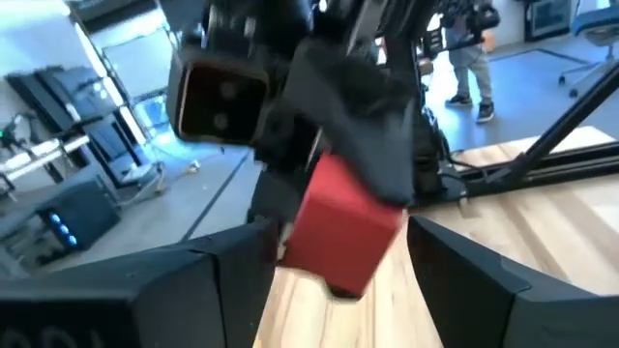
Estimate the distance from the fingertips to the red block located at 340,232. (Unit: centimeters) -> 1.3 cm.
